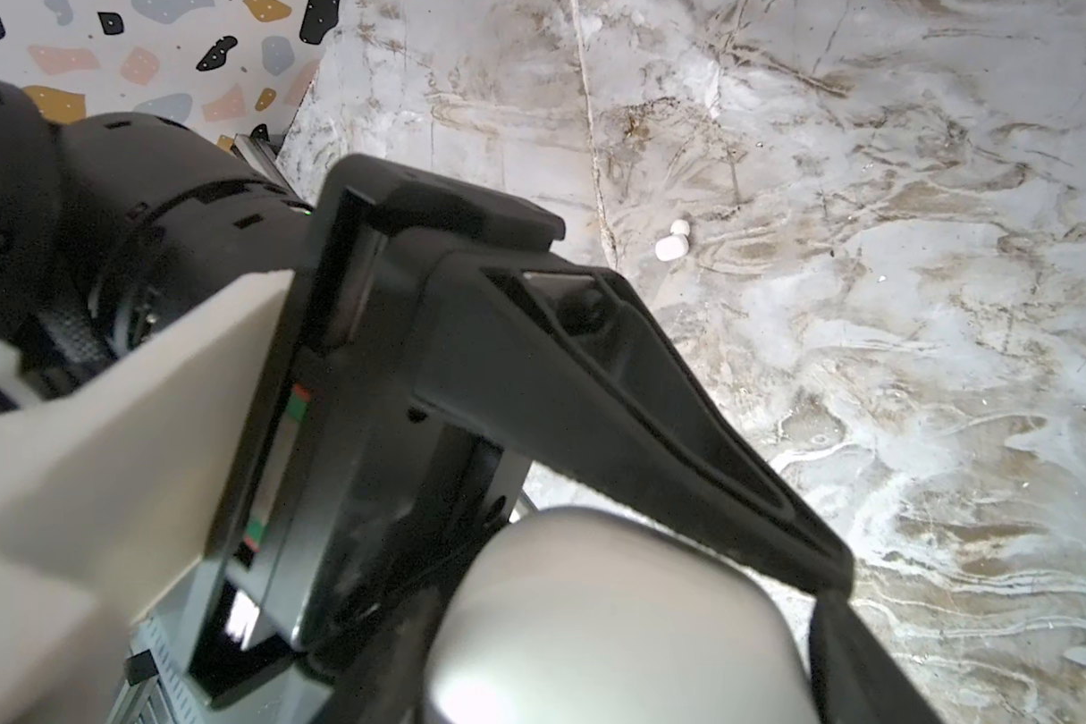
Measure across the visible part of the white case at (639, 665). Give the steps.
Real span: about 5.2 cm
Edge pixels: (426, 665), (803, 665)
Span in pixels = 803 - 426 = 377 px
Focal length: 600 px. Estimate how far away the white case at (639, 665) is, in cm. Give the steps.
Depth = focal length * real span / span in pixels = 600 * 5.2 / 377 = 8.3 cm
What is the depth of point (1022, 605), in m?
0.296
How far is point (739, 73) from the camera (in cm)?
37.6
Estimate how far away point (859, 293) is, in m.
0.338
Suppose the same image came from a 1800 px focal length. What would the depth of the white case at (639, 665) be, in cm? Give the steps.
Depth = focal length * real span / span in pixels = 1800 * 5.2 / 377 = 24.8 cm
